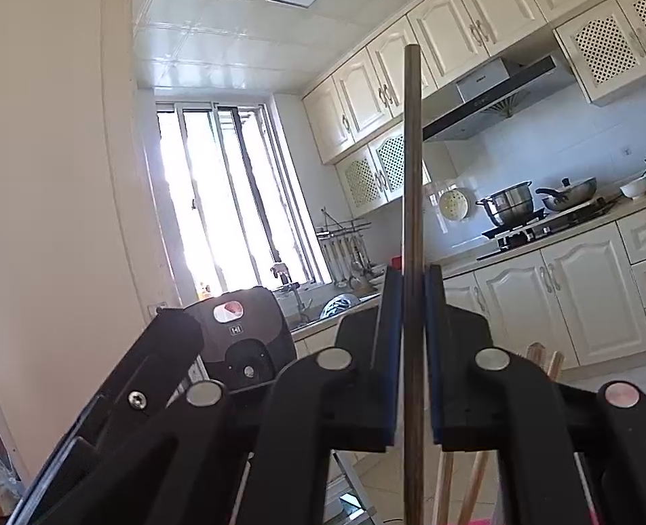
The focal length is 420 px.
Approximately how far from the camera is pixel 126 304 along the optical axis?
0.47m

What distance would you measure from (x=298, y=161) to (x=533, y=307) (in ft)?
6.08

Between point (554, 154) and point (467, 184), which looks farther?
point (467, 184)

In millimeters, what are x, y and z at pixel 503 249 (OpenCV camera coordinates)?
(968, -50, 2119)

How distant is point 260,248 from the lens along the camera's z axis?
2.74m

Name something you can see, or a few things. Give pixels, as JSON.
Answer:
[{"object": "dark chopstick", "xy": [412, 174]}]

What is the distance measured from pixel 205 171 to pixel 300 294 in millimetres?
1005

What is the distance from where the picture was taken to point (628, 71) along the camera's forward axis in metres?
1.43

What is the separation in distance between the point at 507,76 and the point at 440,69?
409 mm

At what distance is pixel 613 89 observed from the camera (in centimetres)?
151.5

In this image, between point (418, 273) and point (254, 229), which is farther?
point (254, 229)

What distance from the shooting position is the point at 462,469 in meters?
1.57

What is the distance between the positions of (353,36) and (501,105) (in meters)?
1.07

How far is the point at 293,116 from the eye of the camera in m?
2.97

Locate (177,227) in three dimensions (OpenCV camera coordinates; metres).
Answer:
(-0.896, -0.176, 2.461)

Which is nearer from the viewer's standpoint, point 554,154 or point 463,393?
point 463,393

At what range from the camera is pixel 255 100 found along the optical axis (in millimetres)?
2907

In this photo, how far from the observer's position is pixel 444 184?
263.0 cm
